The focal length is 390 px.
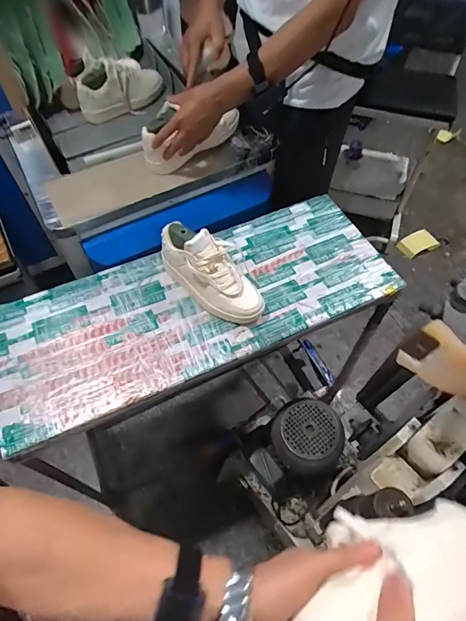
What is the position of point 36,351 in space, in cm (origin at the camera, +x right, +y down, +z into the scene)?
(-37.7, 7.8, 75.5)

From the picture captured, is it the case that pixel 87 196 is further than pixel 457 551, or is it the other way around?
pixel 87 196

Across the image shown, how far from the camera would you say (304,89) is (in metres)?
0.877

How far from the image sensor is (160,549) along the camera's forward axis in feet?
1.095

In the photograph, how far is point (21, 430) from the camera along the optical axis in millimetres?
675

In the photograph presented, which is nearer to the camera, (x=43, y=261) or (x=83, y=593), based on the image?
(x=83, y=593)

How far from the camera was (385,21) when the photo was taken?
0.781 m

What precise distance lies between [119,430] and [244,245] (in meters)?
0.881

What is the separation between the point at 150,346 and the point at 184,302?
11.7 cm

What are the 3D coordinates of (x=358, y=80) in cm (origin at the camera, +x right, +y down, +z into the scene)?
(27.9, -50.9, 87.0)

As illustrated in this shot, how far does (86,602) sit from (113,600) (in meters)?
0.020

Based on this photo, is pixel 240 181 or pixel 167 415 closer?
pixel 240 181

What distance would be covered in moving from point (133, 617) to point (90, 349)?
1.735ft

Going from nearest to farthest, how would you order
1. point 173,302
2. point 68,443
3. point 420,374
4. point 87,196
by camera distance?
point 420,374 → point 173,302 → point 87,196 → point 68,443

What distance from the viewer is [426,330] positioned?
390 millimetres

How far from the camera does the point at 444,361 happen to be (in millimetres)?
394

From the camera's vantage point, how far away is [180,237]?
78.6 centimetres

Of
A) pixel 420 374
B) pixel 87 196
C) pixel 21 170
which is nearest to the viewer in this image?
pixel 420 374

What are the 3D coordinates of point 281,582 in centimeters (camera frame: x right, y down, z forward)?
(4.0, 22.5, 32.4)

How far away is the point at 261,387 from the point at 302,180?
832mm

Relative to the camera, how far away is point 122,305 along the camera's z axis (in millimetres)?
819

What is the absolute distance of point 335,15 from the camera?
701 mm

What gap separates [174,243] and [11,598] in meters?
0.611
